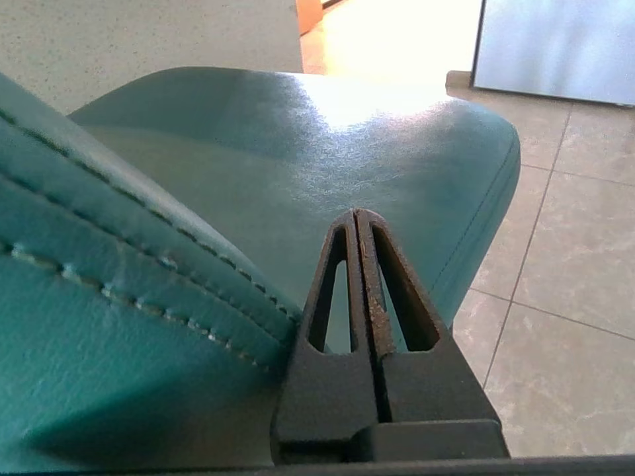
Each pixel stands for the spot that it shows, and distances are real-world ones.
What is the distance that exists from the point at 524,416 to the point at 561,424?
0.202 ft

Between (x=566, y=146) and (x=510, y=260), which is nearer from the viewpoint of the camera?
(x=510, y=260)

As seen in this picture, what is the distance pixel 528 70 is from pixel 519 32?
0.15m

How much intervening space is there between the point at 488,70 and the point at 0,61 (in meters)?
1.77

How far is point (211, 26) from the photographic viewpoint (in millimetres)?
640

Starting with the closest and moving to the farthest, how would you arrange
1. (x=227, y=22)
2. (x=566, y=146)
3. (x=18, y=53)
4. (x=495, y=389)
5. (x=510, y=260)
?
1. (x=18, y=53)
2. (x=227, y=22)
3. (x=495, y=389)
4. (x=510, y=260)
5. (x=566, y=146)

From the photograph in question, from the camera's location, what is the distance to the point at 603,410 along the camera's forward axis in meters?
0.75

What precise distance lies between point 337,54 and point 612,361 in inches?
80.36

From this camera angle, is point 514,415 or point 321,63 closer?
point 514,415

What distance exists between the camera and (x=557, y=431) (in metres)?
0.73

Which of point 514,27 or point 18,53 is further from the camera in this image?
point 514,27

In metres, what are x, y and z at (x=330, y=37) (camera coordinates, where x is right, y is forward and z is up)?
(0.085, 2.616, 1.246)

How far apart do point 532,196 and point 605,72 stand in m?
0.71

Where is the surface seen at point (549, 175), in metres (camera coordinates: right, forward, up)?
(0.729, 1.311, 0.196)

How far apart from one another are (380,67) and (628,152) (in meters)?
1.21

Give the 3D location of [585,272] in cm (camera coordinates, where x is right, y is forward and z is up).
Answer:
(64.4, 100.0, -8.2)

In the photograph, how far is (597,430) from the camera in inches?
28.52

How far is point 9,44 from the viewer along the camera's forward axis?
43.0cm

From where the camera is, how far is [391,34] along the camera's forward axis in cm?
250.6

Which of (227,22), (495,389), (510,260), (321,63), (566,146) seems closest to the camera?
(227,22)

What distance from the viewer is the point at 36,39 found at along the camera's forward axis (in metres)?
0.45

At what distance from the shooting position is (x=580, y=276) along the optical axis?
99.1 cm

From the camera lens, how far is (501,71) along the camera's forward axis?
5.672ft
